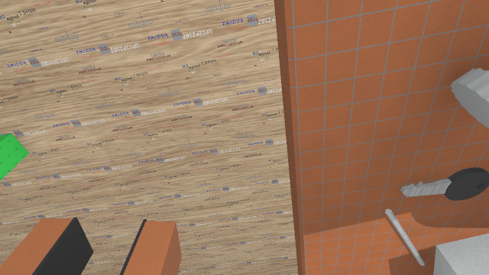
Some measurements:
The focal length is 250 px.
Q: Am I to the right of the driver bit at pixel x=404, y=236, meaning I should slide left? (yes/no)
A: no
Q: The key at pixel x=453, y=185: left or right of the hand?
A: Right for the key at pixel x=453, y=185.
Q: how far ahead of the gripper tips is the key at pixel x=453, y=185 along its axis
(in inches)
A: That'd be 1.3 inches.
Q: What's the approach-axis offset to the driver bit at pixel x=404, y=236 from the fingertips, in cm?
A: Approx. 3.7 centimeters.
